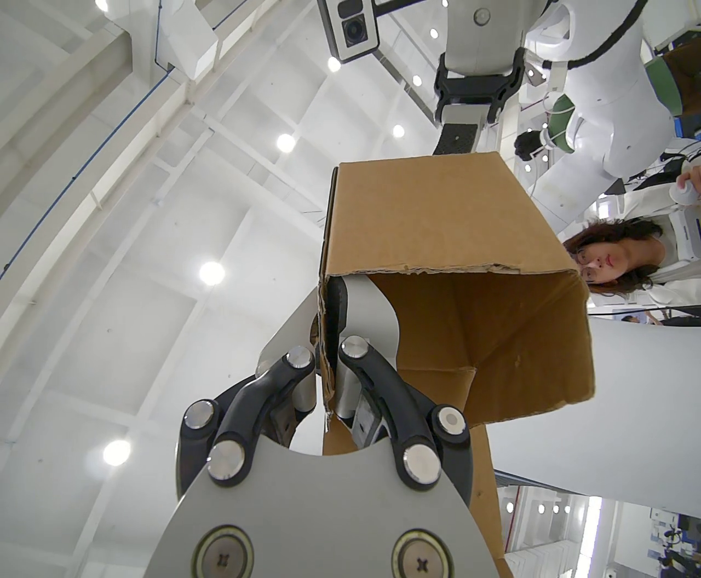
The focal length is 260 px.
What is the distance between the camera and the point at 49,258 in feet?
7.620

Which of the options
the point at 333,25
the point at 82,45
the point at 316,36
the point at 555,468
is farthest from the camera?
the point at 316,36

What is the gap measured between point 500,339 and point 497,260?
68 millimetres

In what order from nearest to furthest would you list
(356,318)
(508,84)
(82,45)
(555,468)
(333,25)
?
1. (356,318)
2. (508,84)
3. (333,25)
4. (555,468)
5. (82,45)

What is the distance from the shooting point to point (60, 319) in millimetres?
2589

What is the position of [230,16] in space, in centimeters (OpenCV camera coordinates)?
(-128.3, -322.6, 299.9)

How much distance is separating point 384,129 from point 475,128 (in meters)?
4.773

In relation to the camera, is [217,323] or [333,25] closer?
[333,25]

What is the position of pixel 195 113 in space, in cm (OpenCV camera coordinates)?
(-180.7, -213.6, 329.0)

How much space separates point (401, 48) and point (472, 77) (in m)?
5.776

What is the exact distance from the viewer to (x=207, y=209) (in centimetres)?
336.9

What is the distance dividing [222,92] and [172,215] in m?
1.789

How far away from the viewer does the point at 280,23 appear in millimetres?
3656

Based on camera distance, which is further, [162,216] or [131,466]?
[162,216]

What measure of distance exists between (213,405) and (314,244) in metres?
3.710

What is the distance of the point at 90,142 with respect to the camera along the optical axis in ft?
9.046

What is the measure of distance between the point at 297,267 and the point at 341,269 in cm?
360.4

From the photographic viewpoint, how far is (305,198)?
372.0 cm

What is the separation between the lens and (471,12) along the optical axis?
123 millimetres

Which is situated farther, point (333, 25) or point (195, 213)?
point (195, 213)

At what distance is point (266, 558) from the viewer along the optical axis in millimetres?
45

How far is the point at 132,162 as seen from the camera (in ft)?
9.797

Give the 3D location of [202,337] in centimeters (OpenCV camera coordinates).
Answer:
(-160.0, 69.8, 312.8)
